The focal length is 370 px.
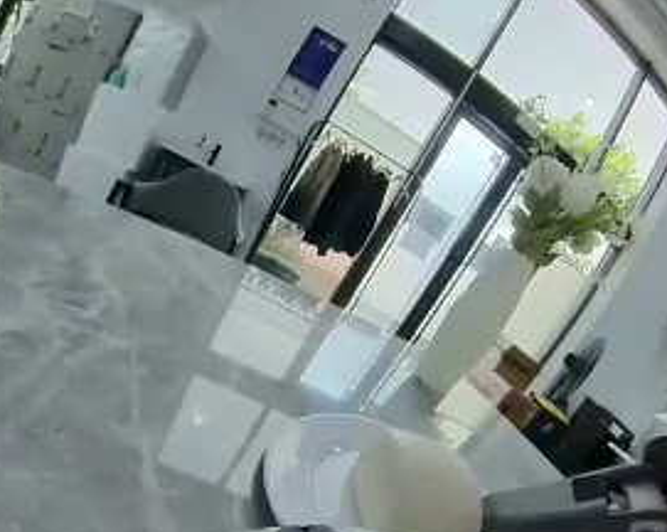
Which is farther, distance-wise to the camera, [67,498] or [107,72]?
[107,72]

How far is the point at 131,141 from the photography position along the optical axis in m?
2.445

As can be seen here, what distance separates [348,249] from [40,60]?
111.42 inches

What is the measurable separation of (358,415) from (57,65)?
3321 millimetres

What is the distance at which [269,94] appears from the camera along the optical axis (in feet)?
9.785

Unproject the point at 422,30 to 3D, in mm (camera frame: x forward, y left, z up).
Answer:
(3264, -815, 2165)

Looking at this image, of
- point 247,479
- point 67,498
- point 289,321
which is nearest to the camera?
point 67,498

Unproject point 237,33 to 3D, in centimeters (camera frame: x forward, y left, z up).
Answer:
(285.7, 73.1, 192.0)

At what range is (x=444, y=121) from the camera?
3.446 m

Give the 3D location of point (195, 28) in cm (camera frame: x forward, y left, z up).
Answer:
(252.6, 95.9, 179.2)

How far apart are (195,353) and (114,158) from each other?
2.761m

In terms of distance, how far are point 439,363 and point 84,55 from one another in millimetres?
3186

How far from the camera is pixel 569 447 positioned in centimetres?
345.9

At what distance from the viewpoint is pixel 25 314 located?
0.177 metres

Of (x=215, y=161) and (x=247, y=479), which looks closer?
(x=247, y=479)

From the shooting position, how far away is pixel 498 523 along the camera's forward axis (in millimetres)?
163

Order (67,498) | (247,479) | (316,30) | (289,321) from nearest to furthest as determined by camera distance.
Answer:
1. (67,498)
2. (247,479)
3. (289,321)
4. (316,30)

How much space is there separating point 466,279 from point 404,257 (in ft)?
2.341

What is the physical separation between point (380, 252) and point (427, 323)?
926 millimetres

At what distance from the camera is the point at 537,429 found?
10.849 feet

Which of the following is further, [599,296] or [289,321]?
[599,296]

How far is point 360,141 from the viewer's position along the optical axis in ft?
10.805

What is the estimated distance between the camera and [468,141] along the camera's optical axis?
3.564 metres
